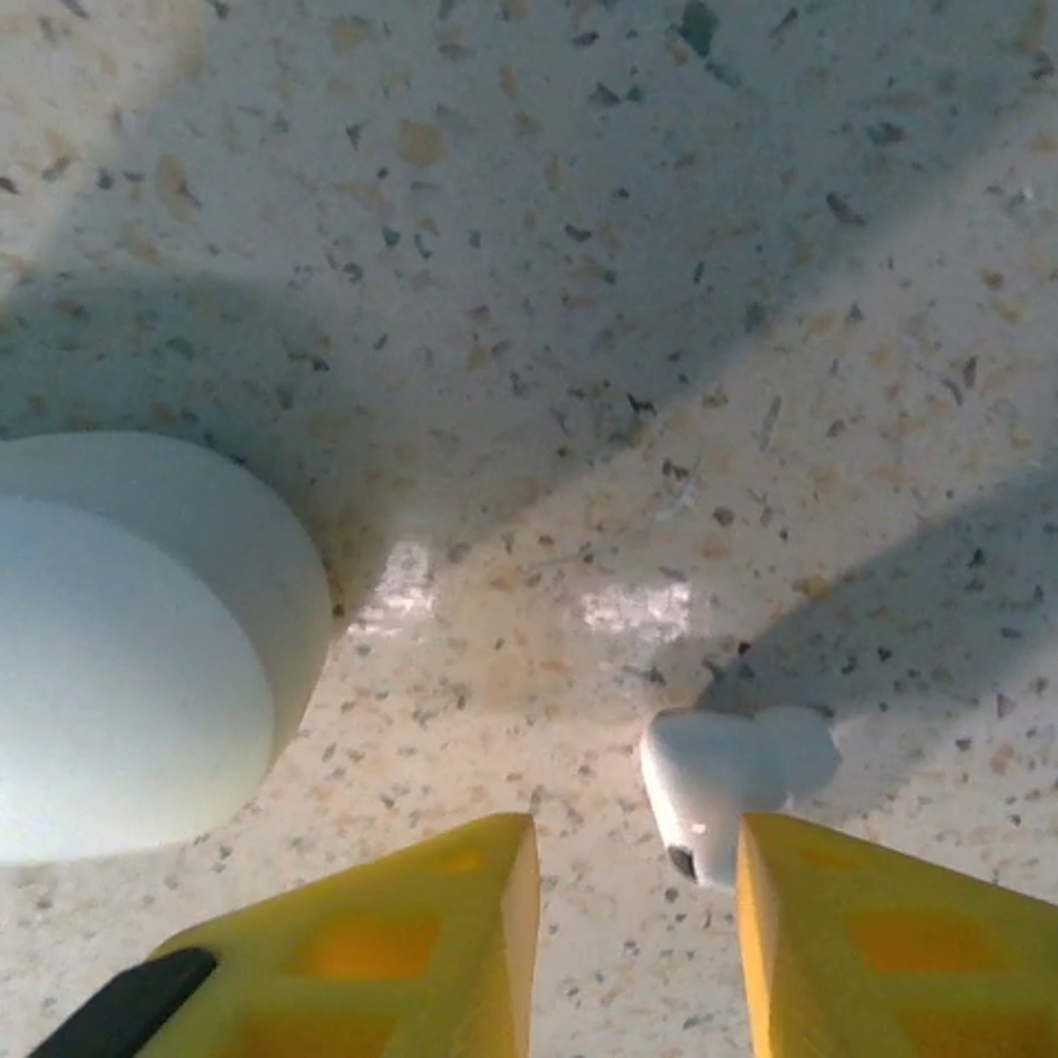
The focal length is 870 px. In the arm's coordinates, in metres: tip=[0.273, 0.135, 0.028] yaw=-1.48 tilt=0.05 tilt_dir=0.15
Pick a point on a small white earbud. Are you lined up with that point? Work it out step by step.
Small white earbud: pixel (726, 785)
Where the gripper would land: (637, 789)
Error right in the picture ~ 0.010 m
Error up in the picture ~ 0.003 m
Picture right, in the arm's axes = (cos(yaw), sin(yaw)) = (cos(-1.48), sin(-1.48)) = (0.091, -0.996)
Picture up, in the arm's axes = (-sin(yaw), cos(yaw)) = (0.996, 0.091)
Move = error right * picture right + error up * picture up = 0.010 * (0.091, -0.996) + 0.003 * (0.996, 0.091) = (0.004, -0.010) m
Target = tip + move = (0.273, 0.135) + (0.004, -0.010) = (0.277, 0.125) m
Length of the move = sqrt(0.004**2 + (-0.010)**2) = 0.011 m
Lined up (within 0.02 m)? 0.011 < 0.02, so yes
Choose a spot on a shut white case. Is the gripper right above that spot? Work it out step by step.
Shut white case: pixel (95, 664)
Where the gripper would land: (637, 789)
Error right in the picture ~ -0.046 m
Error up in the picture ~ 0.030 m
Picture right, in the arm's axes = (cos(yaw), sin(yaw)) = (cos(-1.48), sin(-1.48)) = (0.091, -0.996)
Picture up, in the arm's axes = (-sin(yaw), cos(yaw)) = (0.996, 0.091)
Move = error right * picture right + error up * picture up = -0.046 * (0.091, -0.996) + 0.030 * (0.996, 0.091) = (0.026, 0.049) m
Target = tip + move = (0.273, 0.135) + (0.026, 0.049) = (0.299, 0.184) m
Length of the move = sqrt(0.026**2 + 0.049**2) = 0.055 m
Lined up (within 0.02 m)? 0.055 >= 0.02, so no
